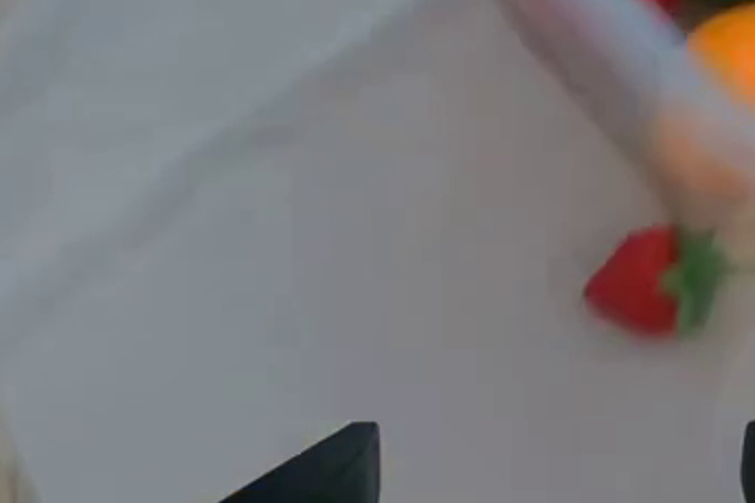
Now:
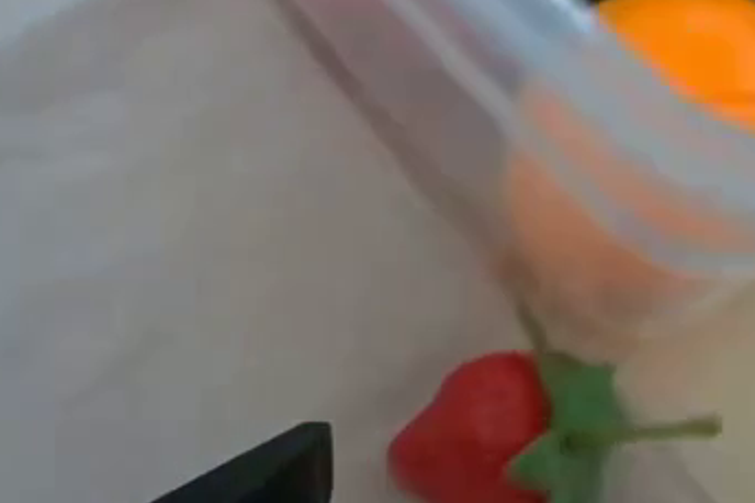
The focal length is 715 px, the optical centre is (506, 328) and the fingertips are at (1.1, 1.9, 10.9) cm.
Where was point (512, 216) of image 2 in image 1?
[659, 144]
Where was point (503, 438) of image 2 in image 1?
[651, 274]
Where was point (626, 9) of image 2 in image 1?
[723, 27]
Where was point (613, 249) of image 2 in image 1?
[717, 160]
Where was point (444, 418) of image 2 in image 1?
[616, 268]
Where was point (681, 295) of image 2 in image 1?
out of view
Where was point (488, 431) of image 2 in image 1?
[641, 272]
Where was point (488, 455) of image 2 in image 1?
[642, 284]
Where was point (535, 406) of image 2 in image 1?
[669, 257]
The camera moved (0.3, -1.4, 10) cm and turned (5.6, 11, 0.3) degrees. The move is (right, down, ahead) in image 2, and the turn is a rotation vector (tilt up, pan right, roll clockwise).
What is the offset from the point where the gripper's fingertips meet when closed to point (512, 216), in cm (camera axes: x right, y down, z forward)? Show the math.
Match in image 1: (659, 144)
Lens distortion: small
Without the rotation = (659, 144) rotated by (-5.6, -11, -0.3) degrees = (517, 220)
Shift in x = 517 - 512 = 5 px, too small to triangulate
Depth by eye ≈ 14.2 cm
Right of the camera = (x - centre x) * depth / focal length = (512 - 506) * 14.2 / 715 = 0.1 cm
Down from the camera = (y - centre y) * depth / focal length = (216 - 328) * 14.2 / 715 = -2.2 cm
From the fingertips = (right, down, depth) - fingertips = (0.1, -2.2, 14.2) - (1.1, 1.9, 10.9) = (-1.0, -4.1, 3.3) cm
Would closing now pinch that exact spot? no
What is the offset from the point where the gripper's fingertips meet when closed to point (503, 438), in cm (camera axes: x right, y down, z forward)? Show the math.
Match in image 1: (651, 274)
Lens distortion: small
Without the rotation = (651, 274) rotated by (-5.6, -11, -0.3) degrees = (511, 344)
Shift in y = 344 - 438 = -94 px
Pixels from centre = 344 - 328 = 16 px
Depth = (focal length * move down - pixels from centre * move ahead) / shift = (715 * (-1.4) - 16 * 10) / (-94) = (-1001 - 160) / (-94) = -1161 / (-94) = 12.4 cm
Right of the camera = (x - centre x) * depth / focal length = (503 - 506) * 12.4 / 715 = -0.1 cm
Down from the camera = (y - centre y) * depth / focal length = (438 - 328) * 12.4 / 715 = 1.9 cm
From the fingertips = (right, down, depth) - fingertips = (-0.1, 1.9, 12.4) - (1.1, 1.9, 10.9) = (-1.2, 0.0, 1.5) cm
Would closing now pinch that exact spot? maybe
